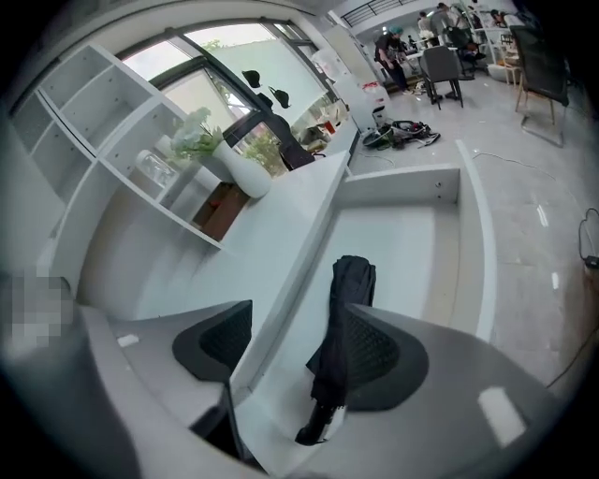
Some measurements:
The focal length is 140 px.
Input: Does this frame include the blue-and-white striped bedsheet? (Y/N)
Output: N.
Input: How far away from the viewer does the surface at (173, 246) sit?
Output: About 56.1 centimeters.
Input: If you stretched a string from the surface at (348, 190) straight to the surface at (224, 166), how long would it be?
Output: About 39.8 centimeters.
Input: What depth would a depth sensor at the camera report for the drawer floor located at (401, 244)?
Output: About 21.9 centimeters.
